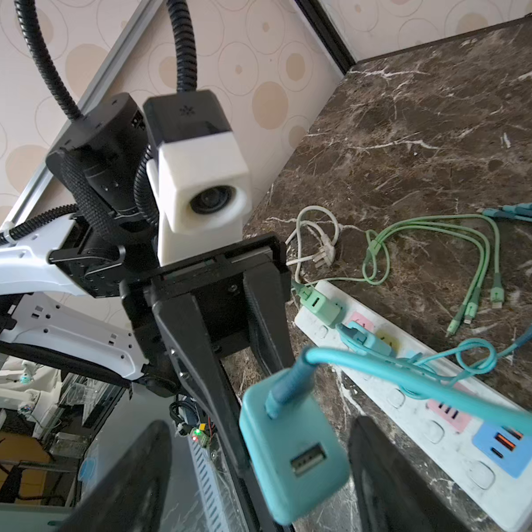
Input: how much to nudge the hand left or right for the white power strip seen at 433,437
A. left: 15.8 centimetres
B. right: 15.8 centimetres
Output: B
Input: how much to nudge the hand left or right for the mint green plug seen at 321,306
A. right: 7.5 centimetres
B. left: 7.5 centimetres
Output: A
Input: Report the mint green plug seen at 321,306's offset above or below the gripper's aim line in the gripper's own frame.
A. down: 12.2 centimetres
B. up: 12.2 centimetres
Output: A
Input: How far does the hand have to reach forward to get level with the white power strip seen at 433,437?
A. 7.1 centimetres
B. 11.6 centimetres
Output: B
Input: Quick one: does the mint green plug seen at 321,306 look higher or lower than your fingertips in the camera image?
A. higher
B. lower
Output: A
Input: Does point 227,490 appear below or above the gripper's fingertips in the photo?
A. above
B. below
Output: B
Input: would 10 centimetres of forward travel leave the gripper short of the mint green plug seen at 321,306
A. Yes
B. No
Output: A
